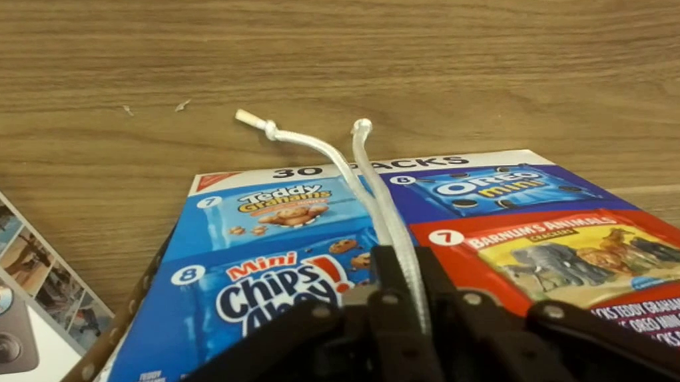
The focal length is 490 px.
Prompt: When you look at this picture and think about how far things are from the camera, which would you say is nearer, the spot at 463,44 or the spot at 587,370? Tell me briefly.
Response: Closer: the spot at 587,370

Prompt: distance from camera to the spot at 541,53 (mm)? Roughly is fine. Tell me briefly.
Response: The spot at 541,53 sits about 328 mm away.

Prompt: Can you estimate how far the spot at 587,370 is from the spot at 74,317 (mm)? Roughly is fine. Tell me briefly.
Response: About 330 mm, straight-line.

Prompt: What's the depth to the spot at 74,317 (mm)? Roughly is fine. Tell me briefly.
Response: I'd say 332 mm.

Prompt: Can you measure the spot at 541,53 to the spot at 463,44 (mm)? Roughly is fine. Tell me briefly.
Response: Looks like 53 mm.

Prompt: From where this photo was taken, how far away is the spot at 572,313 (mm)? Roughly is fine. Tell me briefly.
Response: Depth: 121 mm.

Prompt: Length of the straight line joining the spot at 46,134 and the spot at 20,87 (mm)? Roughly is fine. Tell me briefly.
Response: Best guess: 32 mm.

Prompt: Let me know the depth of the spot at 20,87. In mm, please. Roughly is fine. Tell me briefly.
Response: I'd estimate 299 mm.

